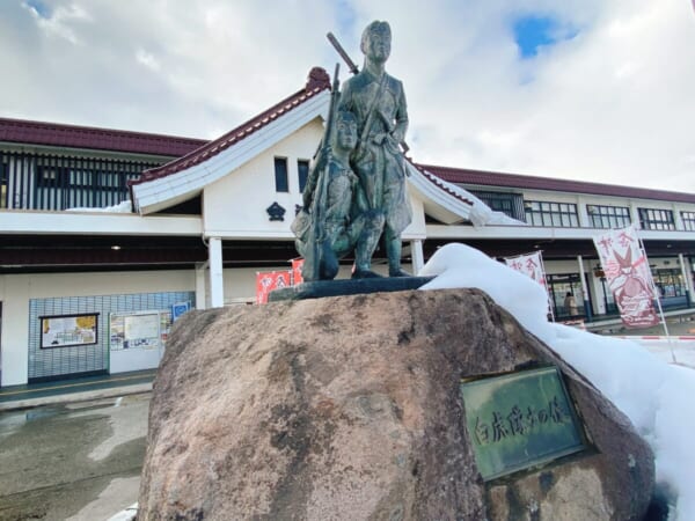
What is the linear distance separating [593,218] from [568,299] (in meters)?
4.26

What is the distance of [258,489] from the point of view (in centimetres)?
147

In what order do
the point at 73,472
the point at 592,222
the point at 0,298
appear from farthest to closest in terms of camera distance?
the point at 592,222, the point at 0,298, the point at 73,472

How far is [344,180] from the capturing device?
8.98 ft

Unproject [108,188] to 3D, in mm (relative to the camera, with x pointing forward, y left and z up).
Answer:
(9125, 5887, 1782)

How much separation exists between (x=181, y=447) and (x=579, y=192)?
18.7 metres

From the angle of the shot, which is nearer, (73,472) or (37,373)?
(73,472)

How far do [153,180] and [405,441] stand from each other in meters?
7.00

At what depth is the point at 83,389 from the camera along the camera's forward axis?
26.7 feet

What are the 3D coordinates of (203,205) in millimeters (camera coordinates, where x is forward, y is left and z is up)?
(7883, 3066, 1170)

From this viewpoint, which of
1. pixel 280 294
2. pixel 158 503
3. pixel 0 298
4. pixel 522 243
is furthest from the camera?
pixel 522 243

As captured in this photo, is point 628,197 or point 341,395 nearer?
point 341,395

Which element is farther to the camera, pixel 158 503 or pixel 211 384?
pixel 211 384

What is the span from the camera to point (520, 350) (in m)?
2.07

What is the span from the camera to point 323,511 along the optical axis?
1.43 m

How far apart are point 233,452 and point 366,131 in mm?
2325

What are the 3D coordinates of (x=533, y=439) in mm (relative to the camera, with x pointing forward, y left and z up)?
(1869, -937, -902)

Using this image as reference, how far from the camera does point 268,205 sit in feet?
28.0

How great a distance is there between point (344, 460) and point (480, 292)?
4.02ft

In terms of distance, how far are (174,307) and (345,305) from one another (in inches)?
377

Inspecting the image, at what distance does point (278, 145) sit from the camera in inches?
359

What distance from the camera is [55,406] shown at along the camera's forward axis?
7441 millimetres

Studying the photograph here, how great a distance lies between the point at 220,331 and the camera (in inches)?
85.7
